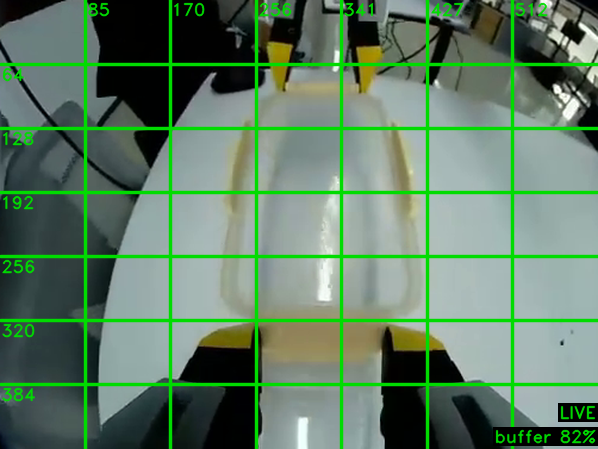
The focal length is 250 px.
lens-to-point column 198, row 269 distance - 24.7cm
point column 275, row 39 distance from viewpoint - 16.2cm
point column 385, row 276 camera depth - 22.8cm
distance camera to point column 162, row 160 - 32.3cm
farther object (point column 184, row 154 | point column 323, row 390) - point column 184, row 154
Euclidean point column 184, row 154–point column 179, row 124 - 8.0cm
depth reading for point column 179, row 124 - 36.0cm
